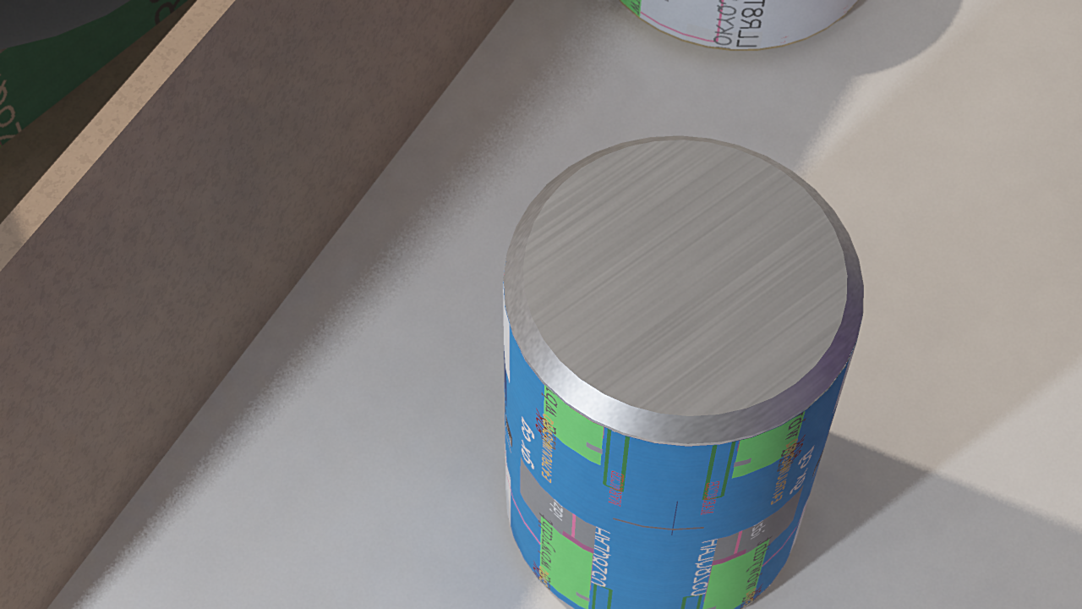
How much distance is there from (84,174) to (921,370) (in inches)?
9.02

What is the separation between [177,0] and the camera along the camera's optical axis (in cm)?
55.5

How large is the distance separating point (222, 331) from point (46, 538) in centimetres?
7.0

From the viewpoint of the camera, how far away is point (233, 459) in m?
0.486

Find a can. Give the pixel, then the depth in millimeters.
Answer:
[671, 371], 375 millimeters

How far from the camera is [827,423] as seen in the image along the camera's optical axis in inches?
15.82

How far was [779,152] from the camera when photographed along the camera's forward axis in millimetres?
537

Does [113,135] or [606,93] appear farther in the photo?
[606,93]

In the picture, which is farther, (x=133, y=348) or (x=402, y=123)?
(x=402, y=123)

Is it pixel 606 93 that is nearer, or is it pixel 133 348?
pixel 133 348

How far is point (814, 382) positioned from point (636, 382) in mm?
35

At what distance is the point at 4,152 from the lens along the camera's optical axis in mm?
531

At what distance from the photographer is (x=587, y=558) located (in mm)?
432

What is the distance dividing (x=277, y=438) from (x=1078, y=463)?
0.206m

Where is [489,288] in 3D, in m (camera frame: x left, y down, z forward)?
(0.014, -0.004, 0.513)

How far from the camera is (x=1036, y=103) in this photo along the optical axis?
54.7 centimetres

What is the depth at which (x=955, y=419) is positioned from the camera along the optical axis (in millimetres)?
494

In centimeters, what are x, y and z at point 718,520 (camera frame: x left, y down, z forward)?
(-3.8, 4.6, 40.5)
